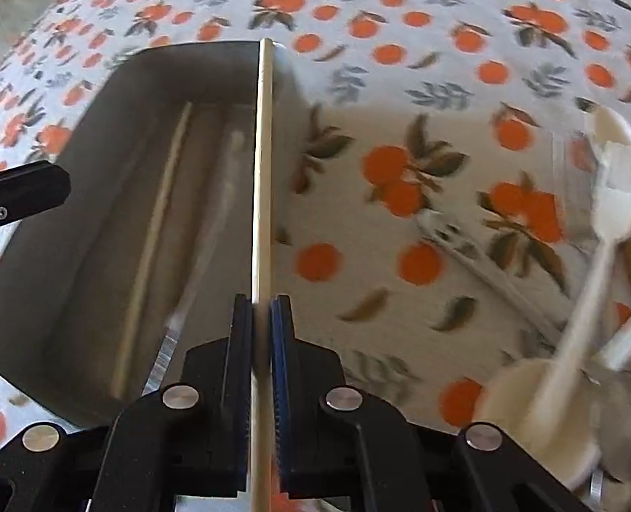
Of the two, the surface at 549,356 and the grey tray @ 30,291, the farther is the grey tray @ 30,291.
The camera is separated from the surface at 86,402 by 206 millimeters.
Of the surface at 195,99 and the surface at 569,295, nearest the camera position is the surface at 569,295.
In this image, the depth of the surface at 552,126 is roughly 222 millimeters.
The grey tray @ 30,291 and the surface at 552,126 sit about 308 millimeters from each other.
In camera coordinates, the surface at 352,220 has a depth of 224 millimeters.
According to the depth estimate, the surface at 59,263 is 231 millimeters from the camera.
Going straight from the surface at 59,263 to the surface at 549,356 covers 260 millimeters.
